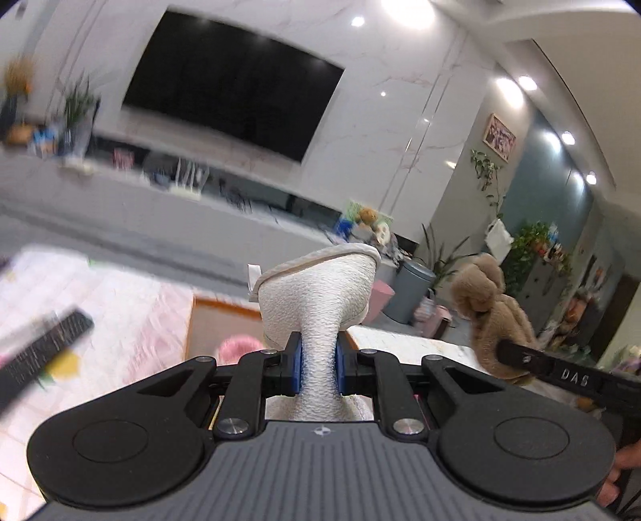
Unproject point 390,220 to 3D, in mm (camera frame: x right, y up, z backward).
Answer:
(505, 356, -2142)

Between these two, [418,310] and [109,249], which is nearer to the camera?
[109,249]

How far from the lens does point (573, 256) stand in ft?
10.47

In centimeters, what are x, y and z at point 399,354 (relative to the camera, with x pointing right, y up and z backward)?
(18.1, -20.0, -66.5)

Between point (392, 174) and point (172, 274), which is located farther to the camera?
point (392, 174)

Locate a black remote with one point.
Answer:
[44,347]

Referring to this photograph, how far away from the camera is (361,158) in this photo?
1.90 m

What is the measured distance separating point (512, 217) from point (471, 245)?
23.53 inches

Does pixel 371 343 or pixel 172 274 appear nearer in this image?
pixel 371 343

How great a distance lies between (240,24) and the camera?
1300 mm

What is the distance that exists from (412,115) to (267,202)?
3.896 feet

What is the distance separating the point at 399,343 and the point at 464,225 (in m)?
2.03

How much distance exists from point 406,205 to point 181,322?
1.99 meters

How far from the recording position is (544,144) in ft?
7.47

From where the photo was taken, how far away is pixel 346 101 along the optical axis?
1703mm

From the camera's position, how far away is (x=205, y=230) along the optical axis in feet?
5.16

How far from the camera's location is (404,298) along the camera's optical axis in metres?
1.92

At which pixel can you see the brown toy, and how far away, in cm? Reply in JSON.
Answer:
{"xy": [491, 317], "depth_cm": 23.8}

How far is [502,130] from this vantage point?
210.0 centimetres
